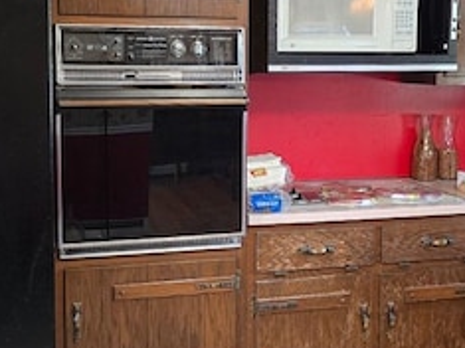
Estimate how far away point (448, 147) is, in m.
3.50
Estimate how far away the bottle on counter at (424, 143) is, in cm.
350.0
